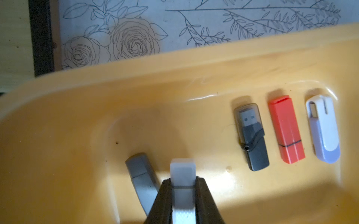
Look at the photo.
to point at the white-lilac drive located at (323,128) how must the gripper move in left right and up down
I need it in mm. A rough figure will do. Just the number. Count left and up as positive. Answer: [-120, 29]
Looking at the gripper, is the dark grey drive located at (252,139) off to its left or its right? Answer: right
The distance from the gripper fingertips to the red drive located at (286,130) is what? I need it in mm. A rough figure will do. Just the number. Answer: 95
my fingertips and the white translucent usb flash drive located at (182,170): how far apart? I need it in mm. A rough figure will do. Just the number. Answer: 15
fingertips to the white-lilac drive located at (323,128), forward component along the tool axis only? I need it in mm. A rough figure will do. Just the number. Answer: 26
Along the approach direction, how far must the gripper still advance to reach the dark grey drive located at (252,139)? I need it in mm. A rough figure will do. Just the number. Answer: 21
